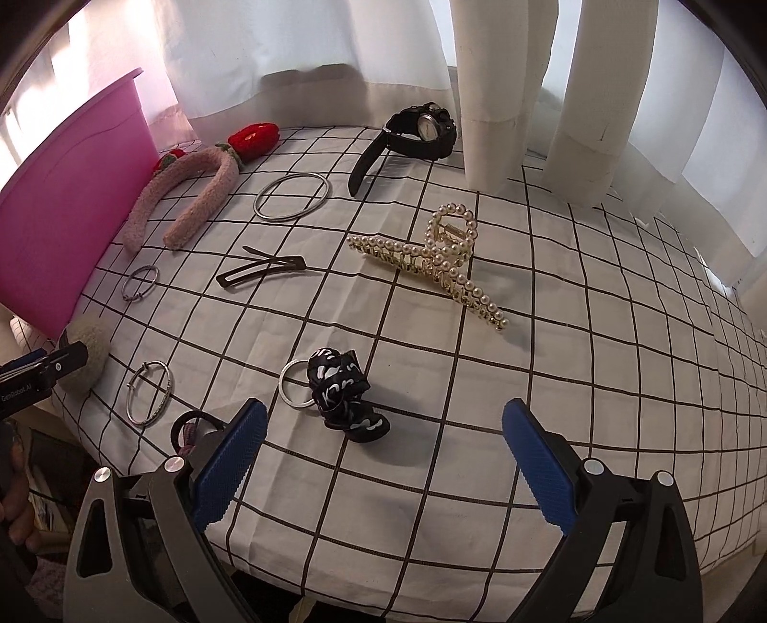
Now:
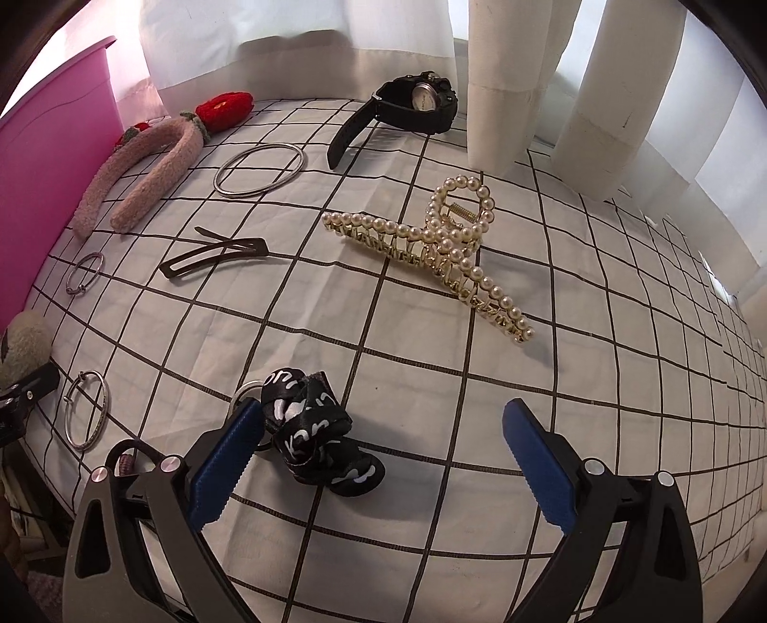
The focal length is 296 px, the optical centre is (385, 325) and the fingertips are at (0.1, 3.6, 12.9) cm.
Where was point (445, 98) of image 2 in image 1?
[444, 127]
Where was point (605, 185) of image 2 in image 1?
[588, 193]
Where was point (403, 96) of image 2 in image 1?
[410, 125]
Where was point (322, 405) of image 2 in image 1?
[351, 370]
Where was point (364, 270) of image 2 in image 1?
[380, 279]
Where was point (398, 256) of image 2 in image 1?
[405, 267]
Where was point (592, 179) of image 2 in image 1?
[577, 189]
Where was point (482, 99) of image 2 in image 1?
[472, 131]
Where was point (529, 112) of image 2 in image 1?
[517, 135]
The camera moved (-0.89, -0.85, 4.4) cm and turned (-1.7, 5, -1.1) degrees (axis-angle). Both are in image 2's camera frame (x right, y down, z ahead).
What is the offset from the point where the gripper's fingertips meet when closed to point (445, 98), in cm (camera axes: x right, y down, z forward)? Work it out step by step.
Same point in image 1: (444, 127)
Lens distortion: noticeable, but triangulation still works here
Without the rotation = (444, 127) rotated by (1.7, -5, 1.1) degrees = (422, 118)
Disparity in x = 422 - 445 = -23 px
Pixels from centre = 422 - 385 = 37 px
Depth = (focal length × move right - pixels from centre × move ahead) / disparity = (296 × (-0.89) - 37 × 4.4) / (-23) = (-263.44 - 162.8) / (-23) = -426.24 / (-23) = 18.5 cm
Right of the camera ≈ 4.8 cm
Down from the camera ≈ -18.5 cm
From the fingertips = (right, down, depth) - fingertips = (4.8, -18.5, 18.5) - (0.1, 3.6, 12.9) = (4.7, -22.1, 5.6) cm
If I closed now, would that point be between the fingertips? no
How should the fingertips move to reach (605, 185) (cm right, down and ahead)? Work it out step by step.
Same point in image 1: (588, 193)
Lens distortion: too large to triangulate
Depth ≈ 18.1 cm
Right of the camera ≈ 19.1 cm
Down from the camera ≈ -12.1 cm
From the fingertips = (right, down, depth) - fingertips = (19.1, -12.1, 18.1) - (0.1, 3.6, 12.9) = (19.0, -15.7, 5.2) cm
If I closed now, would that point be between the fingertips? no
